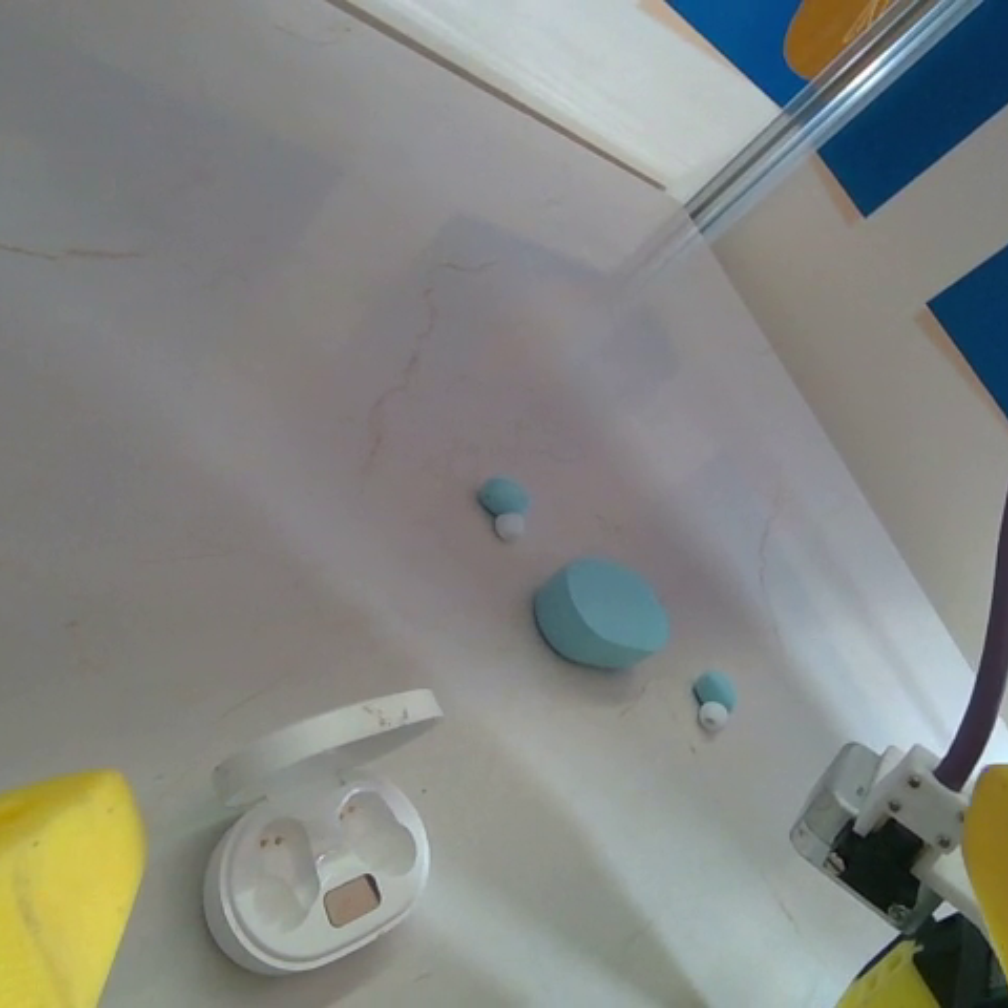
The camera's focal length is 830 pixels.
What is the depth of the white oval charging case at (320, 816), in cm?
19.2
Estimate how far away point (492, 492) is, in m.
0.348
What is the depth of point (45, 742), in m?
0.190
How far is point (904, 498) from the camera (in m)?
0.784
